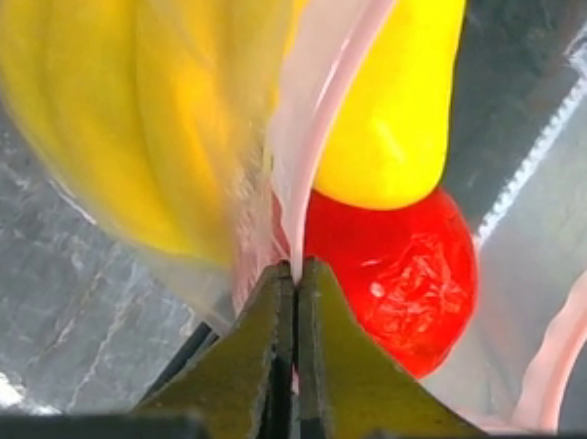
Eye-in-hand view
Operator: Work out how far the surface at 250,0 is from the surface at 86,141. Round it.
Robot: Around 8 centimeters.
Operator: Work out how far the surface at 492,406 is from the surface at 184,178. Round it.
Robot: Around 11 centimeters.
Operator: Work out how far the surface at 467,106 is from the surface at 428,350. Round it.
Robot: Around 37 centimeters.
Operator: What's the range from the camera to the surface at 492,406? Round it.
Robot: About 22 centimeters from the camera.
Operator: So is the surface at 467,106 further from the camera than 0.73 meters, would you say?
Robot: no
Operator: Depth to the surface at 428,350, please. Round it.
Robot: Roughly 22 centimeters.
